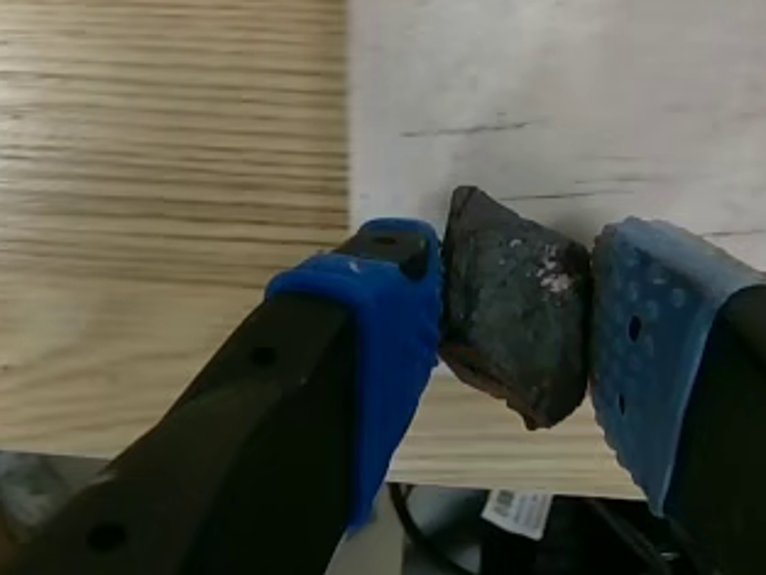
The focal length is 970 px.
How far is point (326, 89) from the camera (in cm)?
12.8
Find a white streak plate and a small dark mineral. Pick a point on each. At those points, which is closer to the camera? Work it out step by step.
White streak plate: pixel (642, 11), depth ≈ 10.8 cm
Small dark mineral: pixel (505, 292), depth ≈ 14.4 cm
Comparison: 10.8 < 14.4
Closer: white streak plate
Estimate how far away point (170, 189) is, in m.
0.14
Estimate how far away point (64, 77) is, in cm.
13.0
